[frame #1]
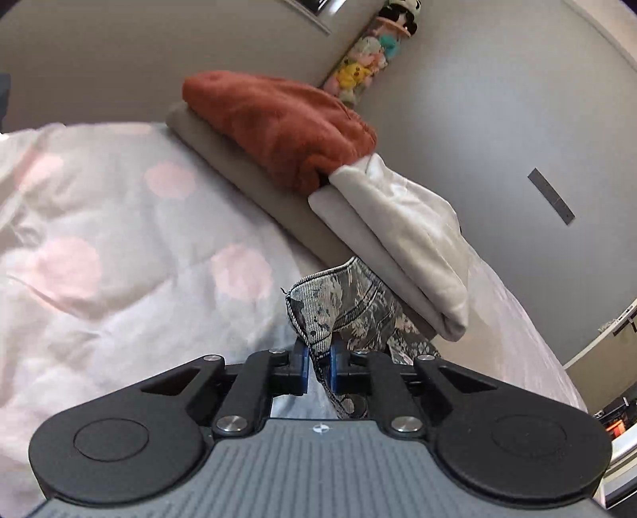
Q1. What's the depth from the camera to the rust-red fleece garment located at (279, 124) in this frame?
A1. about 31.5 centimetres

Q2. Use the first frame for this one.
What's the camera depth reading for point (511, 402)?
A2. about 6.1 centimetres

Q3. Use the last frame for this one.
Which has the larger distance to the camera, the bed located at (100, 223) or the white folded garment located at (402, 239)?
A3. the white folded garment

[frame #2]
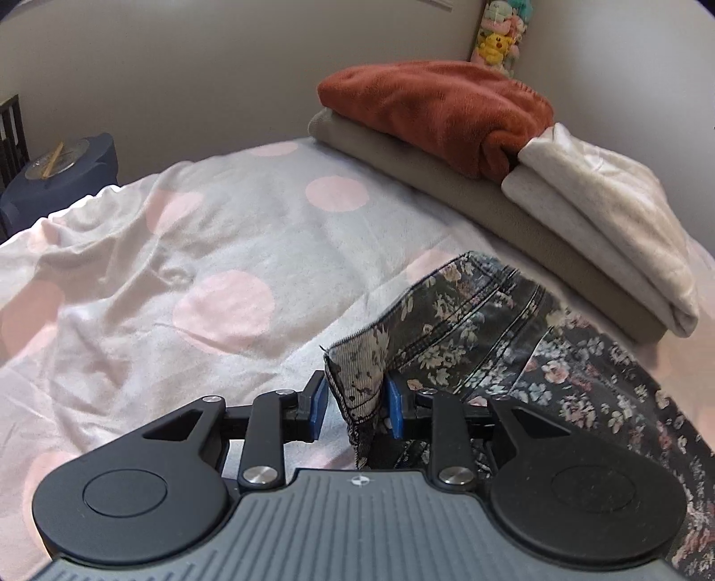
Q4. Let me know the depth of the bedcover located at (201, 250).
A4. about 24.5 centimetres

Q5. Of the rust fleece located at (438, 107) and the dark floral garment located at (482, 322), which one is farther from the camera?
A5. the rust fleece

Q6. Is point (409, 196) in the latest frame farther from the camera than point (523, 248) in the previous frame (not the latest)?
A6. no

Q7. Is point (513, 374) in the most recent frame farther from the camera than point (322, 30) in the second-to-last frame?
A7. no

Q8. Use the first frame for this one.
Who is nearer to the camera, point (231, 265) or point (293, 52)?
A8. point (231, 265)

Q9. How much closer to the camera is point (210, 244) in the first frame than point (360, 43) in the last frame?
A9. 72.6 centimetres

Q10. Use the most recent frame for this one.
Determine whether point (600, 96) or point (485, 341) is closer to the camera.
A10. point (485, 341)

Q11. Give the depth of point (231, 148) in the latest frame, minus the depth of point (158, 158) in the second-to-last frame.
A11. 73.3 centimetres

